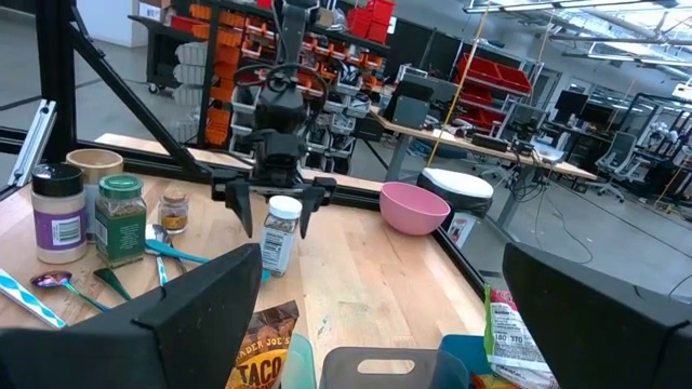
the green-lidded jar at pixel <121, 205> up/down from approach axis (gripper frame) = Down 0.10 m
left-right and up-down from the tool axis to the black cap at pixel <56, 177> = Left 0.32 m, down 0.06 m
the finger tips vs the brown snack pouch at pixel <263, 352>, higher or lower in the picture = Higher
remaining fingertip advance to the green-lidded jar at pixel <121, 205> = 0.27 m
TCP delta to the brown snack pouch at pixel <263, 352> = Left 0.08 m, down 0.15 m, forward 0.11 m
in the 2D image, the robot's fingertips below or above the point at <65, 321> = Above
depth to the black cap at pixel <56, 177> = 0.37 m
